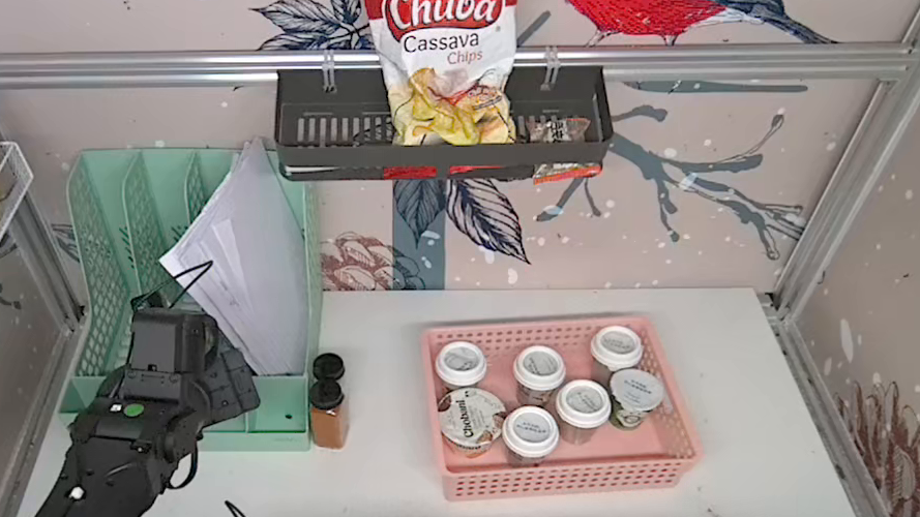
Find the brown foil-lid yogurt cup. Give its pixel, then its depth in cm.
(470, 420), 101.7 cm
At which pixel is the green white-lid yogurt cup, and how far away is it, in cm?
(635, 392), 103.4 cm
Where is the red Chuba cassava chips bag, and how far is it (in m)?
(446, 88), 0.870 m
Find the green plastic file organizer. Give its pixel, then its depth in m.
(127, 210), 1.027 m
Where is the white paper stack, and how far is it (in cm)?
(242, 251), 97.2 cm
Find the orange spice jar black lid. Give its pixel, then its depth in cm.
(329, 414), 100.0 cm
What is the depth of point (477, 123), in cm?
88.8
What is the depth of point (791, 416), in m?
1.10
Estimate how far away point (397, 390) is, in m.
1.13
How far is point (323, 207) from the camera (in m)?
1.16
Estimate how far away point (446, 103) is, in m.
0.87
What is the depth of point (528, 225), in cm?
119.8
